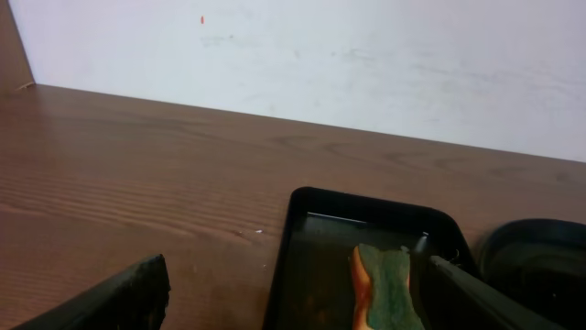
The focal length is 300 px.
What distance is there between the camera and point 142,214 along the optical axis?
1.080 ft

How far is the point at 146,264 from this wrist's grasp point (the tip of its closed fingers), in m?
0.04

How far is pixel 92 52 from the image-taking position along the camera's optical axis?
1.842ft

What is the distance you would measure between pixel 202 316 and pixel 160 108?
0.45m

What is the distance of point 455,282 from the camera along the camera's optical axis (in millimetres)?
77

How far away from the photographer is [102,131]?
0.47 m

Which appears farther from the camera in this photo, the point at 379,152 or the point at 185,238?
the point at 379,152

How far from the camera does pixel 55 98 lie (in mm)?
552

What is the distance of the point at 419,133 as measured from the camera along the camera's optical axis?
0.61 m

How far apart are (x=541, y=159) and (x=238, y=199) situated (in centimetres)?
62.5

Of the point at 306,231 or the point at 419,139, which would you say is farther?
the point at 419,139

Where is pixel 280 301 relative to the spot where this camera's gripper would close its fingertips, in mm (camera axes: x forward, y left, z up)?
(163, 12, -84)

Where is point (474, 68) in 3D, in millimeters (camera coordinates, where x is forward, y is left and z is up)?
(541, -329, 179)

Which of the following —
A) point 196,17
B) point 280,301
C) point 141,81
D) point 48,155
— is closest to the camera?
point 280,301

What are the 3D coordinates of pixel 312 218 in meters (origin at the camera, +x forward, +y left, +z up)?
(0.354, -0.021, -0.062)

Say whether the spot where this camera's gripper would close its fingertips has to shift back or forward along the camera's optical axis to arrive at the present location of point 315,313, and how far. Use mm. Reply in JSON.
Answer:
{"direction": "forward", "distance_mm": 158}

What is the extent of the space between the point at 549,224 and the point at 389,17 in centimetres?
38.9

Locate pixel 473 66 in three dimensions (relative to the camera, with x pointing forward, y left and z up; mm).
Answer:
(539, -327, 182)

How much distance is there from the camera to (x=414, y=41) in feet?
1.72

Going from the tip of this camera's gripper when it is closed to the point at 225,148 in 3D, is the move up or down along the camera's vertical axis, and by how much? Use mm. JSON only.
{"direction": "up", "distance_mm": 62}

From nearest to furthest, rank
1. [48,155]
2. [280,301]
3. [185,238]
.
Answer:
[280,301] < [185,238] < [48,155]

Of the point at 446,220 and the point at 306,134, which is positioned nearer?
the point at 446,220

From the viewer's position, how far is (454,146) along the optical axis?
1.985ft

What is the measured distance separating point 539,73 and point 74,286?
750 millimetres

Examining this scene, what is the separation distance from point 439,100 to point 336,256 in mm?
416

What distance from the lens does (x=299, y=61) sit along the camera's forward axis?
0.55 metres

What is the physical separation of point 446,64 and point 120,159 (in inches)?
22.18
